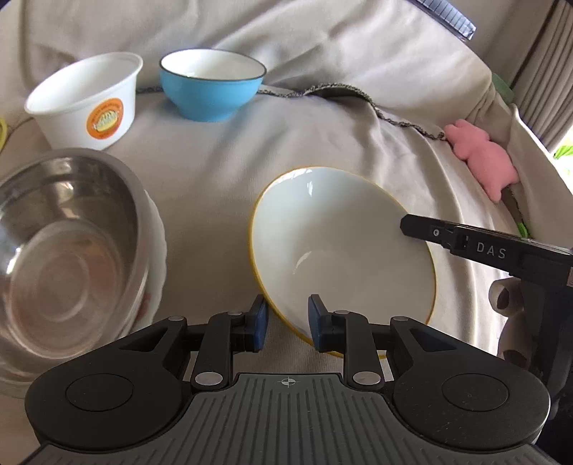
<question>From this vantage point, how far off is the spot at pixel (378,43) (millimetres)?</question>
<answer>399 millimetres from the camera.</answer>
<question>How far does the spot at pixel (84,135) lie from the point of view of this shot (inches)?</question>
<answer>The spot at pixel (84,135) sits about 7.7 inches away.</answer>
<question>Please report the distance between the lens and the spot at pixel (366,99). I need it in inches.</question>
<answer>18.3 inches from the camera.</answer>
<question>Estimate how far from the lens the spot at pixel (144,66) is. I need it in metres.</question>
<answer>It's about 0.317 metres away.</answer>
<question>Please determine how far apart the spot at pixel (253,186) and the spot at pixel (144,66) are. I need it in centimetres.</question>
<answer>Approximately 29.2 centimetres.</answer>
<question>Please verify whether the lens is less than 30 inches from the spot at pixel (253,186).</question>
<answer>Yes</answer>
